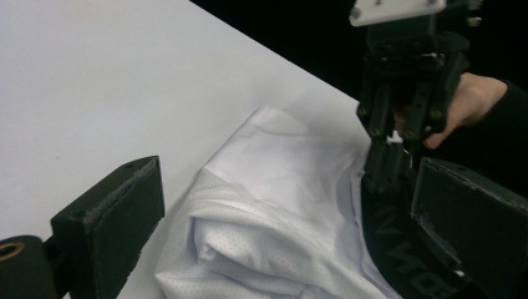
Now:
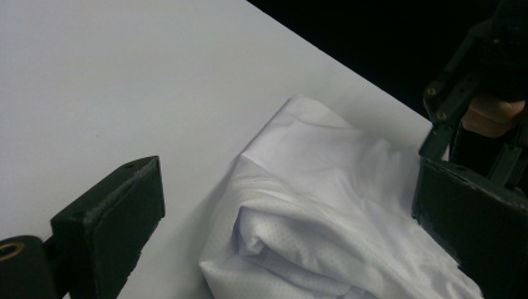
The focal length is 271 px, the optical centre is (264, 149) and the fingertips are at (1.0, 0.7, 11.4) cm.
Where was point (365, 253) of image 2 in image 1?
[313, 251]
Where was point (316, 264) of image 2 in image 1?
[269, 266]
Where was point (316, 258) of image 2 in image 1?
[268, 260]
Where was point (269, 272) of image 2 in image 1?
[226, 278]
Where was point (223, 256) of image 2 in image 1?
[180, 266]
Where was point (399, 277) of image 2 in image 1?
[346, 271]
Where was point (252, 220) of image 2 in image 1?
[203, 229]
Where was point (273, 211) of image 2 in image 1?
[221, 218]
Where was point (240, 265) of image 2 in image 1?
[199, 274]
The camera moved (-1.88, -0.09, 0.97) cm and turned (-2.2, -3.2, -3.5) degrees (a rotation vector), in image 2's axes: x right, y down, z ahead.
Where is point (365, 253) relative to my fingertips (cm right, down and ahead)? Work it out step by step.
Match in image 1: (313, 251)
Lens distortion: small
Without the rotation = (313, 251) rotated by (2.2, 3.2, 3.5) degrees = (322, 244)
Disparity in x = 322 - 365 = -43 px
Pixels from centre = 322 - 264 = 58 px
Depth = (focal length × move right - pixels from centre × move ahead) / disparity = (271 × (-1.88) - 58 × 0.97) / (-43) = (-509.48 - 56.26) / (-43) = -565.74 / (-43) = 13.2 cm
Right of the camera = (x - centre x) × depth / focal length = (365 - 264) × 13.2 / 271 = 4.9 cm
Down from the camera = (y - centre y) × depth / focal length = (253 - 149) × 13.2 / 271 = 5.1 cm
From the fingertips = (right, down, depth) - fingertips = (4.9, 5.1, 13.2) - (1.0, 0.7, 11.4) = (3.9, 4.4, 1.8) cm
Between the fingers? no
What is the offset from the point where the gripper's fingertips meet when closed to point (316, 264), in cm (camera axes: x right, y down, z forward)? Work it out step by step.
Match in image 1: (269, 266)
Lens distortion: small
Without the rotation = (269, 266) rotated by (2.2, 3.2, 3.5) degrees = (277, 255)
Disparity in x = 277 - 316 = -39 px
Pixels from centre = 277 - 264 = 13 px
Depth = (focal length × move right - pixels from centre × move ahead) / disparity = (271 × (-1.88) - 13 × 0.97) / (-39) = (-509.48 - 12.61) / (-39) = -522.09 / (-39) = 13.4 cm
Right of the camera = (x - centre x) × depth / focal length = (316 - 264) × 13.4 / 271 = 2.6 cm
Down from the camera = (y - centre y) × depth / focal length = (264 - 149) × 13.4 / 271 = 5.7 cm
From the fingertips = (right, down, depth) - fingertips = (2.6, 5.7, 13.4) - (1.0, 0.7, 11.4) = (1.6, 5.0, 2.0) cm
Between the fingers? no
